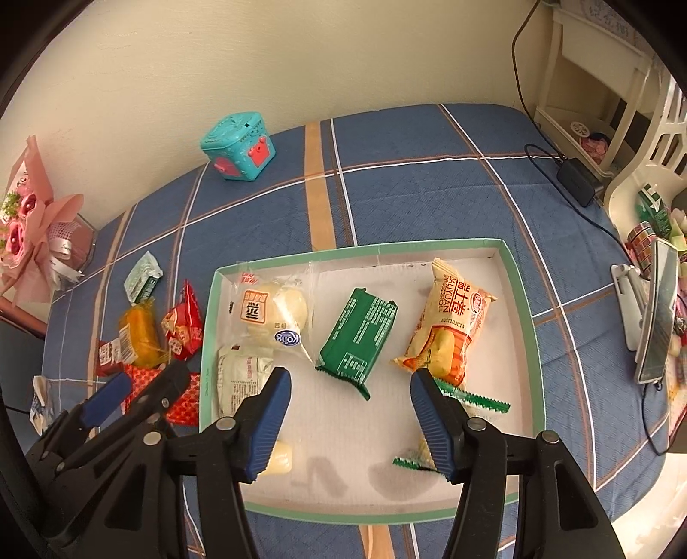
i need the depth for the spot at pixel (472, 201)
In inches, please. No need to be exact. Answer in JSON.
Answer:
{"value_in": 10}
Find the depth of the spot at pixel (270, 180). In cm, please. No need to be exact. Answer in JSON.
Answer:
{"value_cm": 33}
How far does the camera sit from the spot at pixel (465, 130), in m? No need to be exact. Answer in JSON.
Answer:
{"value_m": 0.32}
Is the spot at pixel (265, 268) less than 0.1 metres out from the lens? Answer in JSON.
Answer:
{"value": false}
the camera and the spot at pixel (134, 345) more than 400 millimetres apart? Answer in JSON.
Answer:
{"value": false}
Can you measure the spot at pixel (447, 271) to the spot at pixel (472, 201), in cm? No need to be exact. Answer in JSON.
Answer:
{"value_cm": 12}
